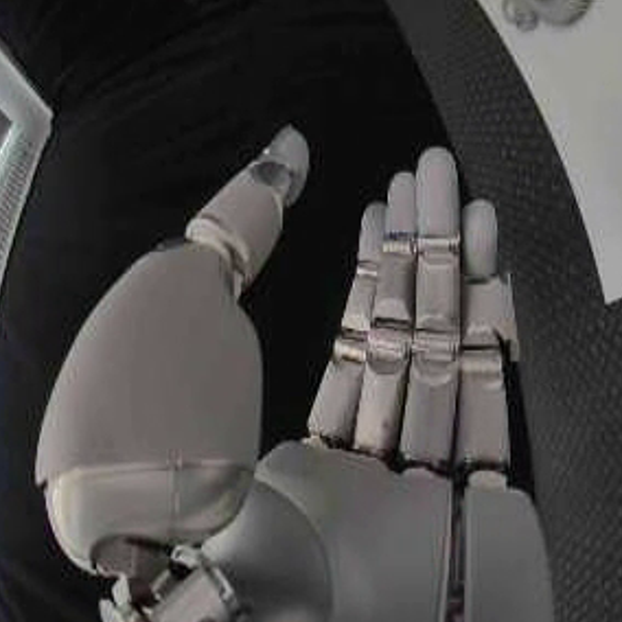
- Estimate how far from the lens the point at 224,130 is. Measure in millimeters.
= 903
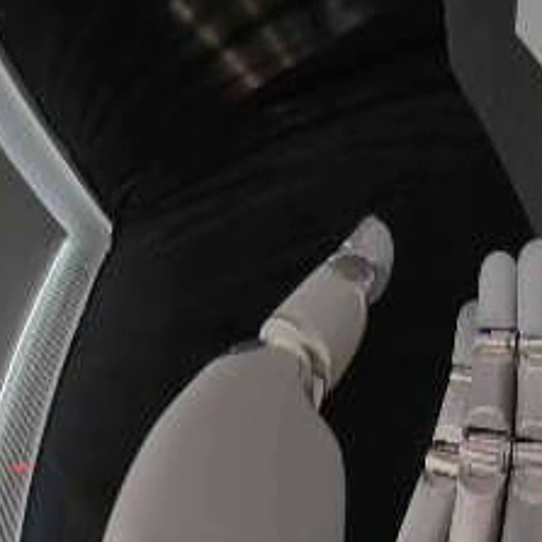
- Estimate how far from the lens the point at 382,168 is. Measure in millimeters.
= 1120
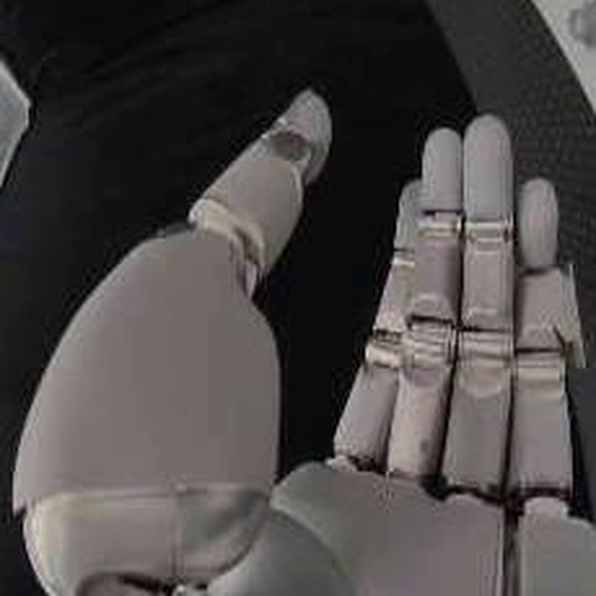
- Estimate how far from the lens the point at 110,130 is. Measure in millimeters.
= 1192
